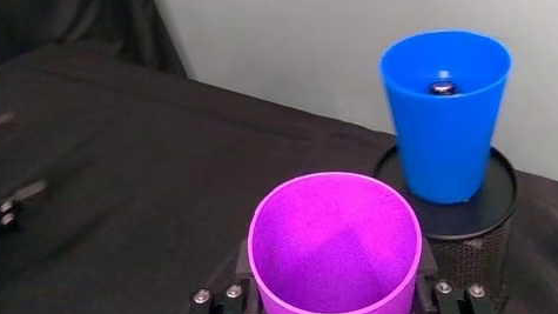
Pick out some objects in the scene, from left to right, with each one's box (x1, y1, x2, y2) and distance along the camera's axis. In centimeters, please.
black mesh pen holder: [374, 147, 517, 314], 24.1 cm
blue plastic cup: [381, 31, 512, 205], 28.0 cm

